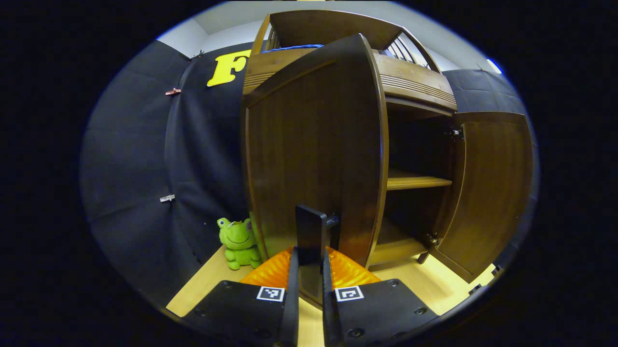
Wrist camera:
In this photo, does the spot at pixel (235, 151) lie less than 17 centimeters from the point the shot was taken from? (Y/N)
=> N.
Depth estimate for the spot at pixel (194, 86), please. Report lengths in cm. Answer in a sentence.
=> The estimated depth of the spot at pixel (194, 86) from the camera is 31.8 centimeters.
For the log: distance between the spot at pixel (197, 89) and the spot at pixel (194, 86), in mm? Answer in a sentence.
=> The straight-line distance between the spot at pixel (197, 89) and the spot at pixel (194, 86) is 20 millimeters.
